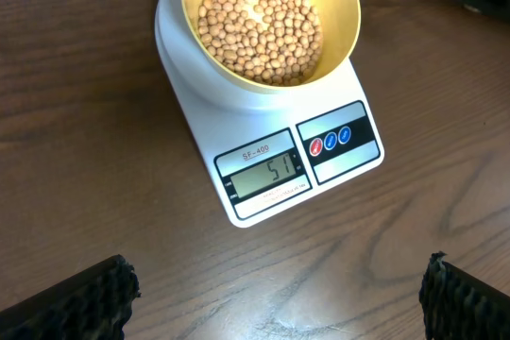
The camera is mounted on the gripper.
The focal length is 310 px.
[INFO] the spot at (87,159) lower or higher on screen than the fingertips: Higher
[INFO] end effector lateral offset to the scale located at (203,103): Left: 6 centimeters
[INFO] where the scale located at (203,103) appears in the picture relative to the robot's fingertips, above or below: Above
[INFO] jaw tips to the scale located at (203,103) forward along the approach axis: 17 centimeters
